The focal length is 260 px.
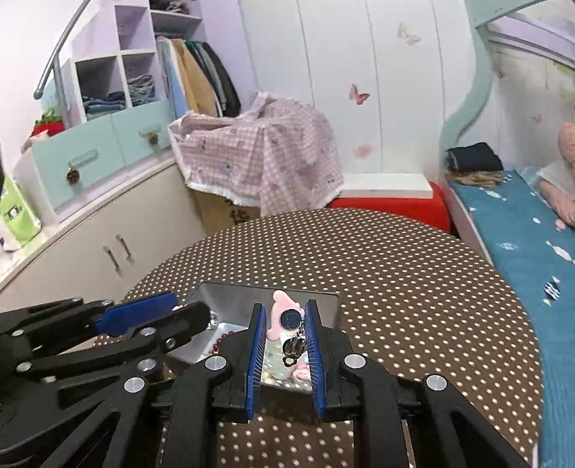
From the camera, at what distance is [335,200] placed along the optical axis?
144.1cm

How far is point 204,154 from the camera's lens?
1.047 meters

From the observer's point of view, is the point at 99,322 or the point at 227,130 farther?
the point at 227,130

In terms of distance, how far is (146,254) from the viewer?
942 mm

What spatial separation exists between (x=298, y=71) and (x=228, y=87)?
43.7 centimetres

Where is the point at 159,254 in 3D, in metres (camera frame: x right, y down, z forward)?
(-0.534, 0.079, 1.016)

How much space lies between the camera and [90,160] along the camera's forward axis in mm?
760

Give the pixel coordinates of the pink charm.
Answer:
[278,309]

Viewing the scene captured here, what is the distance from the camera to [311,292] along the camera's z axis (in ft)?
0.738

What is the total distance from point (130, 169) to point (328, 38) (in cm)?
129.7

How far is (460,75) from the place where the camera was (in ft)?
3.636

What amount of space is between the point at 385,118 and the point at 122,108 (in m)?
1.410

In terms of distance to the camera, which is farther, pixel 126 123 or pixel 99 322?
pixel 126 123

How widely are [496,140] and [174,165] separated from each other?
72.26 inches

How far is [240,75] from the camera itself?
143.9 cm

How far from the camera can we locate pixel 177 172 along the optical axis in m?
1.100

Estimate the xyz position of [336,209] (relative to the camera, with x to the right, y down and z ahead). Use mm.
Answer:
(94, -47, 505)

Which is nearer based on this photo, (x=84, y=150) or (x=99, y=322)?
(x=99, y=322)
